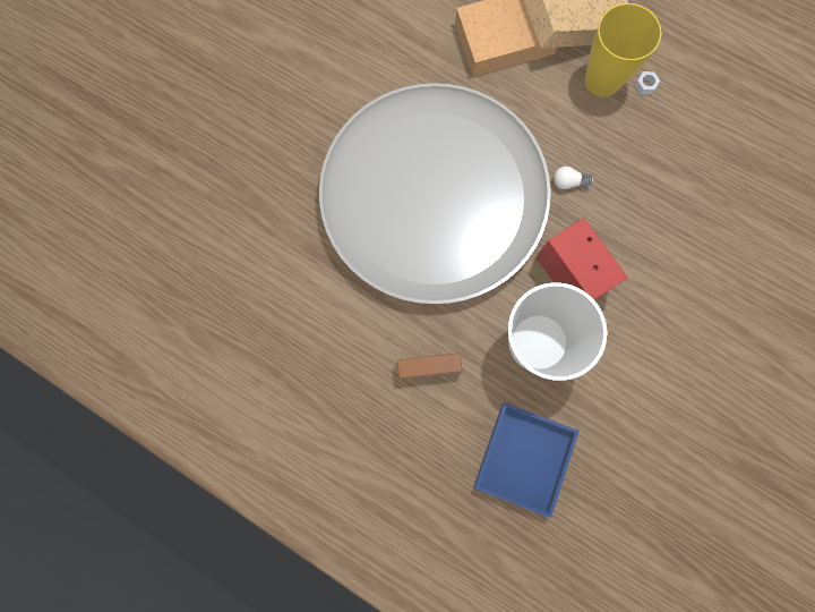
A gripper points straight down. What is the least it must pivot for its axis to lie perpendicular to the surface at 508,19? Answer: 0 deg
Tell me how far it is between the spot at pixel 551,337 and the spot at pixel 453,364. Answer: 9.9 cm
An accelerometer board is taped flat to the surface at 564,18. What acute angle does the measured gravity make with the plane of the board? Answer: 70 deg
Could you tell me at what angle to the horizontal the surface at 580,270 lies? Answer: 1 deg
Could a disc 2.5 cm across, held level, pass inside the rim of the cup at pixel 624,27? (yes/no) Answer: yes
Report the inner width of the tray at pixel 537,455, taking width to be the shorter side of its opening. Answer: 6.4 cm
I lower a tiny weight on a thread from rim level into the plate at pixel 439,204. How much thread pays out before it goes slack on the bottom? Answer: 1.8 cm
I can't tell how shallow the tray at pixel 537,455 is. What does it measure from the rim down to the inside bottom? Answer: 1.2 cm
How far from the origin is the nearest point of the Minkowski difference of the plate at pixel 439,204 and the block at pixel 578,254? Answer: 0.5 cm
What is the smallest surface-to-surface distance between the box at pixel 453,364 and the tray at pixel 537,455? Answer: 4.7 cm
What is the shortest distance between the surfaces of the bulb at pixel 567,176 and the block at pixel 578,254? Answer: 4.5 cm
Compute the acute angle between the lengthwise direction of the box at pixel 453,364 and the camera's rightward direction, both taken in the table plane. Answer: 6 deg
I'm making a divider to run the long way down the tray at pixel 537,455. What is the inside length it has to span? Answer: 7.4 cm
